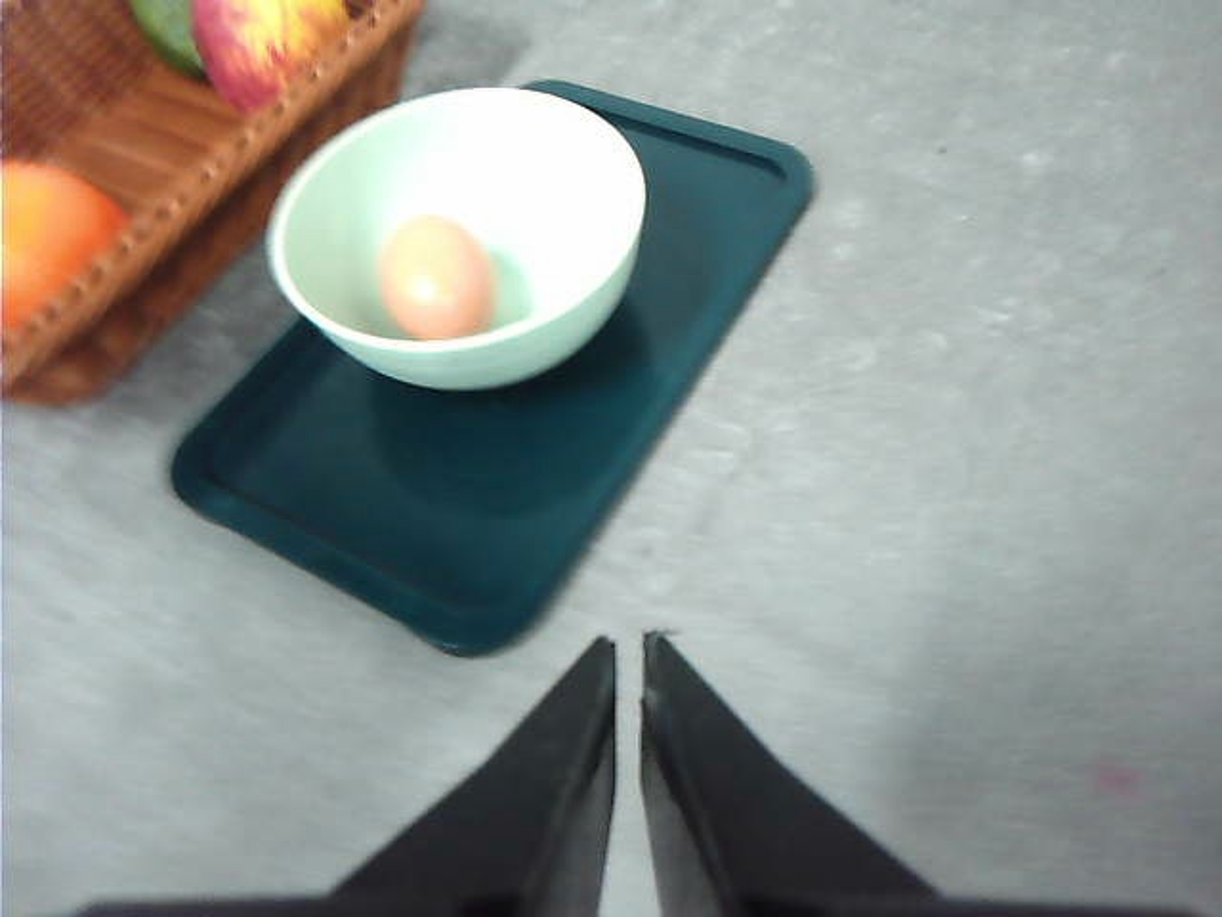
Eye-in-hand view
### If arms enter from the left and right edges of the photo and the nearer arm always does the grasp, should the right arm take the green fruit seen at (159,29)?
No

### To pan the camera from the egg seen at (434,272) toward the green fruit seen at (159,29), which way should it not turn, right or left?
Right

